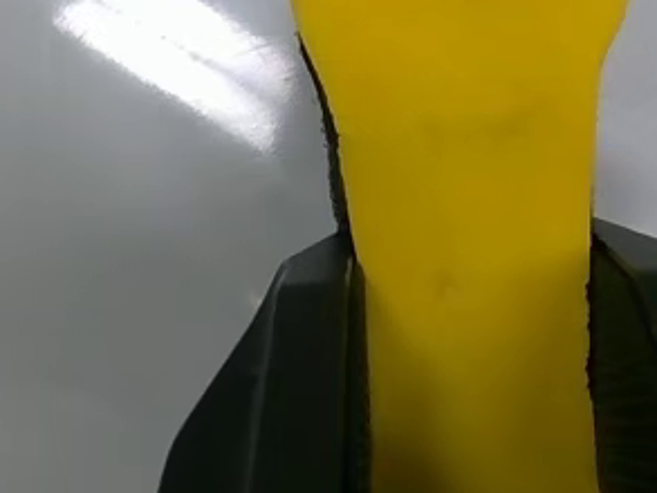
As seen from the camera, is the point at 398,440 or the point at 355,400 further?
the point at 398,440

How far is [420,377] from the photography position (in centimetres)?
9.3

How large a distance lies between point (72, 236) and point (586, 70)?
9.4cm

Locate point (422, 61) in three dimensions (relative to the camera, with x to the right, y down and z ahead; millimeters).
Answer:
(10, -19, 89)

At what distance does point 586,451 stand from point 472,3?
1.92 inches

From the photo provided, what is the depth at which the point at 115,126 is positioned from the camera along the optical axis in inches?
5.97

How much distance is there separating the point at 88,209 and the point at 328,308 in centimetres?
8.1

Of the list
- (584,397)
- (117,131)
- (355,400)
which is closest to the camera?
(355,400)

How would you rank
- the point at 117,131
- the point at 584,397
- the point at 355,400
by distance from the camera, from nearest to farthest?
the point at 355,400 → the point at 584,397 → the point at 117,131

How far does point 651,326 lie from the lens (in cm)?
7.5

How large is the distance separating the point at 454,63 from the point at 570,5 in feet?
0.045

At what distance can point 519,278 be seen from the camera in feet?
0.300

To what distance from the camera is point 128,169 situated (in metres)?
0.151

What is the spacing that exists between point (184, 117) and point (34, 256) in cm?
3.4

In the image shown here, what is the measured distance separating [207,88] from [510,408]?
0.271 feet

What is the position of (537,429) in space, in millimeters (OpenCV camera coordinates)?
(22, 19, 94)

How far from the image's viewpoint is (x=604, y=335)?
0.088m

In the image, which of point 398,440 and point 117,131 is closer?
point 398,440

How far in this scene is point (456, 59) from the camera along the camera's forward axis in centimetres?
8.9

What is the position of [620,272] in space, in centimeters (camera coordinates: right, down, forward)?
(2.8, 0.3, 8.5)

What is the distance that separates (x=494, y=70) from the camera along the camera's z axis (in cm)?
8.9

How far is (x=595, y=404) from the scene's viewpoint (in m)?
0.093
